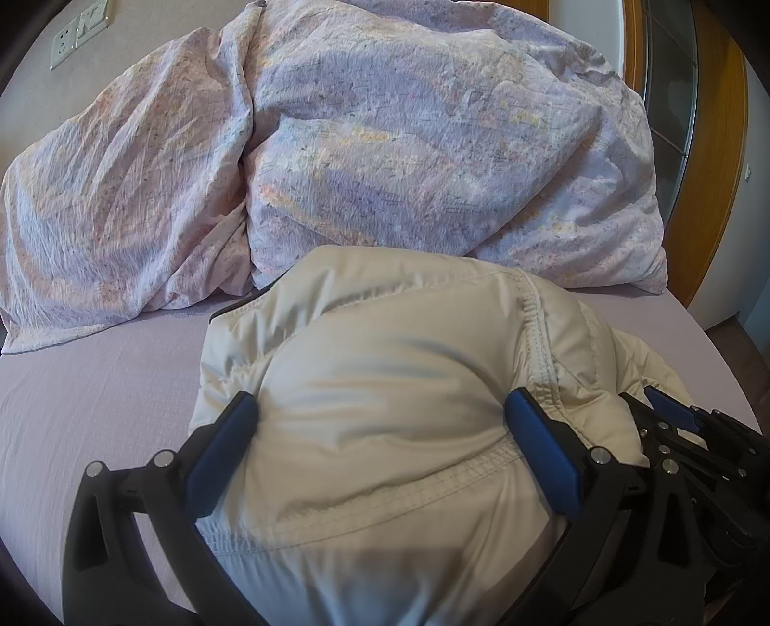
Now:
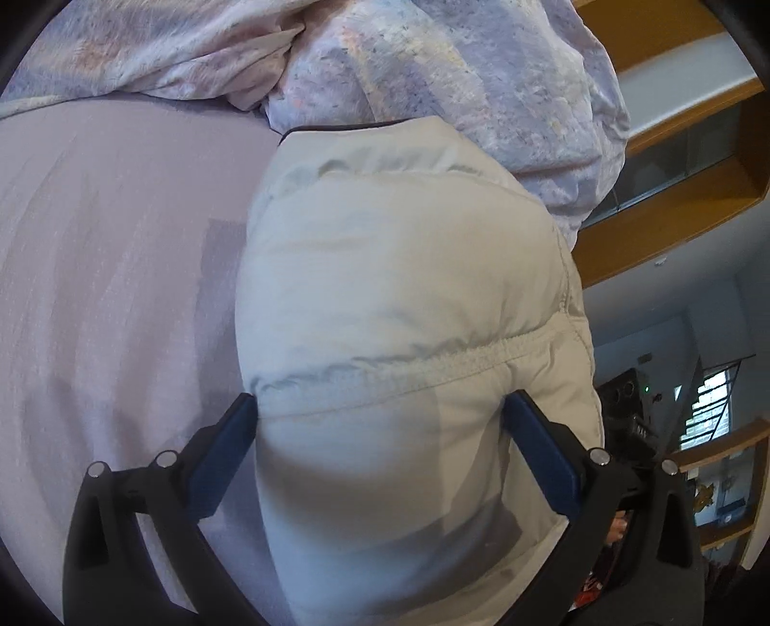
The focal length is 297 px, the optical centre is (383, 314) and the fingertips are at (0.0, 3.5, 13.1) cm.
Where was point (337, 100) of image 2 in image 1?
[295, 251]
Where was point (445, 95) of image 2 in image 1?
[385, 178]
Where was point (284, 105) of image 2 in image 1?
[263, 277]
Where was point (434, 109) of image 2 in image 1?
[387, 199]
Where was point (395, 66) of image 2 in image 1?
[319, 188]
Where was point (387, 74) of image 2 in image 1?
[318, 200]
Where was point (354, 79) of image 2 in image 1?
[296, 224]
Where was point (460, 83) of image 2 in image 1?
[394, 155]
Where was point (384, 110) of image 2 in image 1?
[344, 233]
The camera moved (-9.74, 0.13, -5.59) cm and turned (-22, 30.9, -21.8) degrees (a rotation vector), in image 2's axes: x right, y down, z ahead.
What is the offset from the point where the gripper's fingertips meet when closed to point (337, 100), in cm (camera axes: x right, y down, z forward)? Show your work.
In image 1: (295, 251)
Lens distortion: noticeable, but triangulation still works here
Without the rotation = (295, 251) rotated by (22, -30.9, 21.8) degrees = (93, -49)
Disparity in x = 93 - 337 = -244 px
Pixels from centre = 93 - 383 = -290 px
Depth = (focal length · move right - pixels from centre · move ahead) / disparity = (297 · (-9.74) - (-290) · (-5.59)) / (-244) = (-2892.78 - 1621.1) / (-244) = -4513.88 / (-244) = 18.5 cm
Right of the camera ≈ -3.6 cm
Down from the camera ≈ -16.7 cm
From the fingertips = (right, down, depth) - fingertips = (-3.6, -16.7, 18.5) - (0.0, 3.5, 13.1) = (-3.6, -20.2, 5.4) cm
Between the fingers? no
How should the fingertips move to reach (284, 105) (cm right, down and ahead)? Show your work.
In image 1: (263, 277)
Lens distortion: noticeable, but triangulation still works here
Without the rotation = (263, 277) rotated by (22, -30.9, 21.8) degrees = (3, -48)
Disparity in x = 3 - 284 = -281 px
Pixels from centre = 3 - 383 = -380 px
Depth = (focal length · move right - pixels from centre · move ahead) / disparity = (297 · (-9.74) - (-380) · (-5.59)) / (-281) = (-2892.78 - 2124.2) / (-281) = -5016.98 / (-281) = 17.9 cm
Right of the camera ≈ -7.7 cm
Down from the camera ≈ -16.3 cm
From the fingertips = (right, down, depth) - fingertips = (-7.7, -16.3, 17.9) - (0.0, 3.5, 13.1) = (-7.7, -19.8, 4.8) cm
Between the fingers? no
